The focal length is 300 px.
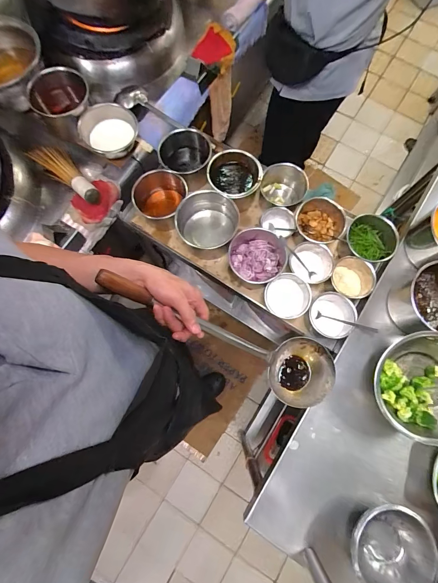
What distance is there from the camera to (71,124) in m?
0.867

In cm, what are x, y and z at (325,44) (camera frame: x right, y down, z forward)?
(28.4, -66.2, 79.2)

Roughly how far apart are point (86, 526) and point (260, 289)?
70.6 centimetres

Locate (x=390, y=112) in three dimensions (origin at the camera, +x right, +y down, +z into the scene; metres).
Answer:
(1.085, -1.140, 1.878)

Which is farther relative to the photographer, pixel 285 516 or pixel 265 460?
pixel 265 460

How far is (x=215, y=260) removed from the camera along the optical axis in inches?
35.22

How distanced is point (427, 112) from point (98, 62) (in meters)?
1.951

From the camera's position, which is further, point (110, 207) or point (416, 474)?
point (110, 207)

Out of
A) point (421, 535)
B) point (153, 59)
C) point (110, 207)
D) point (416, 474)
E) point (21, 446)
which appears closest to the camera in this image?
point (21, 446)

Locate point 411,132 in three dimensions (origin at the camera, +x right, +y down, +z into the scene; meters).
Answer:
(1.199, -0.990, 1.840)

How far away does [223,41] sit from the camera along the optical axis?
1.004 metres

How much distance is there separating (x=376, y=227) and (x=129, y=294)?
0.747 meters

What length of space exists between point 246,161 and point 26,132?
0.800 meters

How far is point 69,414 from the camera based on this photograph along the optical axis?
26.6cm

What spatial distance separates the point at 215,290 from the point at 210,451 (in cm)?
77.3

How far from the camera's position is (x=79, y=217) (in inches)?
34.17

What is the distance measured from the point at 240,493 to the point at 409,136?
88.41 inches

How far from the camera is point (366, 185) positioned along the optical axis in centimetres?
176.3

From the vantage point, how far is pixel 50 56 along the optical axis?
0.982m

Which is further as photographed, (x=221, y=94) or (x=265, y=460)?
(x=221, y=94)

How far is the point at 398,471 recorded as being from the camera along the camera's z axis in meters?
0.689

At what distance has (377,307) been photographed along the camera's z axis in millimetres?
766

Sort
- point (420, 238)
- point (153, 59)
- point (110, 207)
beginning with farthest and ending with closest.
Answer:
1. point (153, 59)
2. point (110, 207)
3. point (420, 238)
